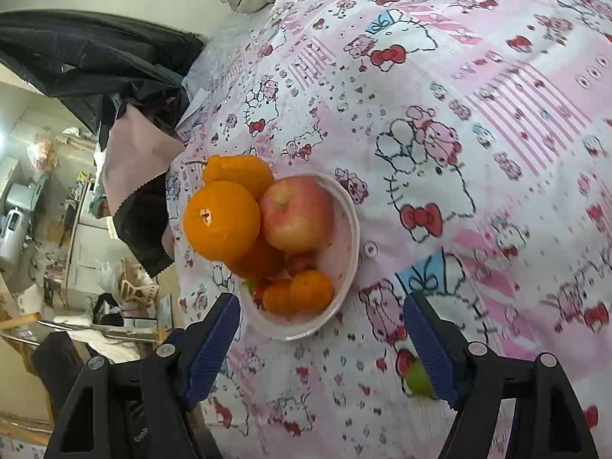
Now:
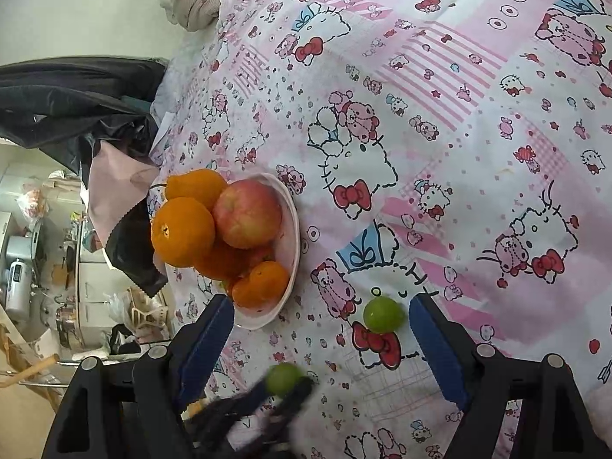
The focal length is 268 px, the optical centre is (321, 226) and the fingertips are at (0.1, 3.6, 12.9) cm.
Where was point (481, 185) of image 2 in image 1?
[555, 233]
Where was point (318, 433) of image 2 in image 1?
[333, 454]
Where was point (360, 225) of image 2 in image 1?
[425, 250]
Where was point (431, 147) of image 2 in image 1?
[512, 187]
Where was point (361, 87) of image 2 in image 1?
[446, 108]
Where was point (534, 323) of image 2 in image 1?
[576, 366]
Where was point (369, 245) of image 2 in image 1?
[432, 272]
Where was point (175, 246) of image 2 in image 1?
[213, 235]
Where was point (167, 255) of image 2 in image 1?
[198, 243]
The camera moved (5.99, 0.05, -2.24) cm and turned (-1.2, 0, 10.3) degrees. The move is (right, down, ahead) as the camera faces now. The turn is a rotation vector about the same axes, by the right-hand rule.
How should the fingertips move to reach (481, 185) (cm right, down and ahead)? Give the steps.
In image 1: (555, 233)
Lens distortion: too large to triangulate
Depth by eye ≈ 16.7 cm
Right of the camera ≈ 11.5 cm
Down from the camera ≈ -3.0 cm
Offset = (right, down, depth) - fingertips = (11.5, -3.0, 16.7) - (0.1, 3.6, 12.9) = (11.4, -6.6, 3.8) cm
Would the fingertips close on that exact spot? no
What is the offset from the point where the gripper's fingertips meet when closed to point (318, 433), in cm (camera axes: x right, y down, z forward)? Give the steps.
In image 1: (333, 454)
Lens distortion: too large to triangulate
Depth by eye ≈ 23.9 cm
Right of the camera ≈ -0.3 cm
Down from the camera ≈ 23.7 cm
Offset = (right, down, depth) - fingertips = (-0.3, 23.7, 23.9) - (0.1, 3.6, 12.9) = (-0.4, 20.1, 11.0) cm
Would the fingertips close on that exact spot? no
